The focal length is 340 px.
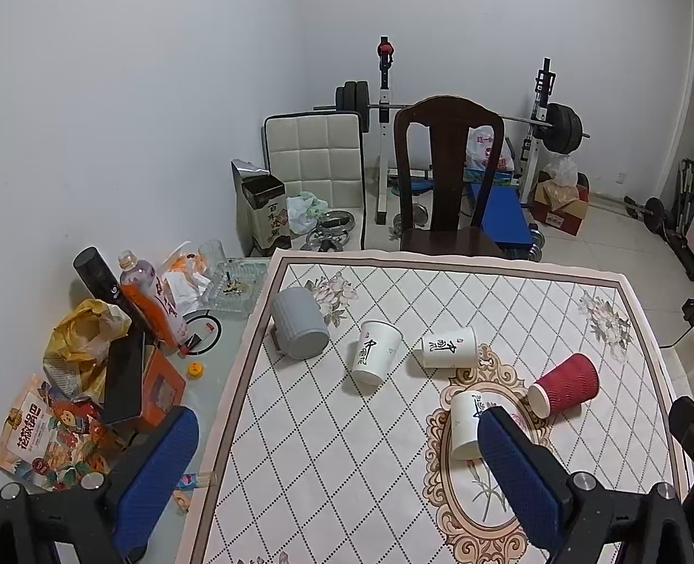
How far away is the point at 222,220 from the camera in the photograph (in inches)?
41.58

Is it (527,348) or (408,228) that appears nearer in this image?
(527,348)

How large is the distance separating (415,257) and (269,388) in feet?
1.385

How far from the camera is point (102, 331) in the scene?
0.461 metres

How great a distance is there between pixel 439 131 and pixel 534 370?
92.2cm

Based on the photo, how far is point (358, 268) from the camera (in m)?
0.743

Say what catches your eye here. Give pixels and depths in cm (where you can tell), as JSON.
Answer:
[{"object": "glass ashtray", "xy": [234, 288]}, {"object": "bottle", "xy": [150, 296], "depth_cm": 51.6}, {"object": "orange box", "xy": [156, 391], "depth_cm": 46.2}, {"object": "red ribbed paper cup", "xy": [565, 383], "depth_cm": 44.0}, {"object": "grey ribbed cup", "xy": [298, 324], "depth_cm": 54.7}]

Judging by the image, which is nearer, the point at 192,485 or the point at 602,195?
the point at 192,485

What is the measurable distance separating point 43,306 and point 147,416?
0.261 metres

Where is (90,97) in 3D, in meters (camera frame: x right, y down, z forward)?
(-0.475, -0.363, 0.438)

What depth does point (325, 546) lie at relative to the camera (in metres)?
0.362

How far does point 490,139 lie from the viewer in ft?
6.138

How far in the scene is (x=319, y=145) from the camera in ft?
4.354

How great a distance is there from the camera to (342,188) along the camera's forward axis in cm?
142.1

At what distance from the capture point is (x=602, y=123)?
1837 mm

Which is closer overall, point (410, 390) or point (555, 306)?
point (410, 390)

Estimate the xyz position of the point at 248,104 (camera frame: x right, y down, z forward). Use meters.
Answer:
(-0.369, -0.690, 1.151)

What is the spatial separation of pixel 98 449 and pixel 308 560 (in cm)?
38.4
